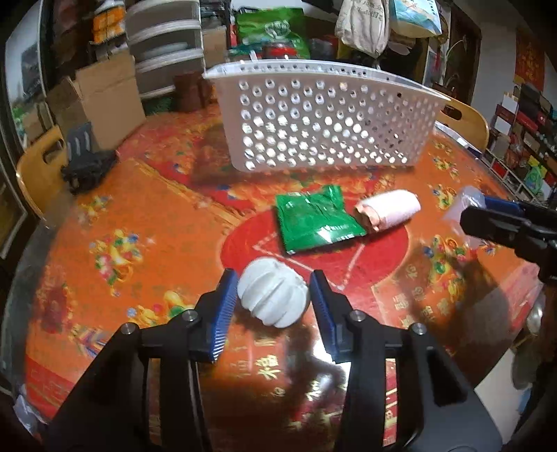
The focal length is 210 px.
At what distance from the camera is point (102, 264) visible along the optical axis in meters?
0.164

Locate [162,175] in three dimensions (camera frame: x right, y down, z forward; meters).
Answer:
(-0.154, -0.063, 0.267)

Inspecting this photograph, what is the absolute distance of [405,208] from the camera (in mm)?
176

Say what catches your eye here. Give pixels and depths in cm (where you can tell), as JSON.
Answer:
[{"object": "black folding stand", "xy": [87, 163]}, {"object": "green packet", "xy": [316, 218], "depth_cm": 18.2}, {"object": "pink roll", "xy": [389, 208], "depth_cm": 17.1}, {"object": "white perforated basket", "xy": [313, 115], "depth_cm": 18.9}, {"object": "white ribbed soft ball", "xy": [273, 296], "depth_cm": 10.3}, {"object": "round table", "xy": [139, 226], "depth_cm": 20.0}]

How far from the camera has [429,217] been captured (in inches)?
7.97

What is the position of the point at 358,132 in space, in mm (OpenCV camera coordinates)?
(94, -96, 208)

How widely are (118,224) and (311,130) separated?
9.47 inches

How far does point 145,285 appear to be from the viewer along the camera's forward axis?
0.502ft

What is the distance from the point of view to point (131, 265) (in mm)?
165

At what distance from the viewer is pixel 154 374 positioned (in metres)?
0.101

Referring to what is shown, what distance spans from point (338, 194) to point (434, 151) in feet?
1.034

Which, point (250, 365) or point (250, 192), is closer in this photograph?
point (250, 365)

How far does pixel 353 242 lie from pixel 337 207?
0.126ft

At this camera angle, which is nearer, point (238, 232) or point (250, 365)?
point (250, 365)

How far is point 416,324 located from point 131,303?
0.633 feet

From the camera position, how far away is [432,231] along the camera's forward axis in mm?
188

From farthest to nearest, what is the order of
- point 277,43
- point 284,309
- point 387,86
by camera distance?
point 277,43 → point 387,86 → point 284,309

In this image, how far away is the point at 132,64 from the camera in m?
0.339
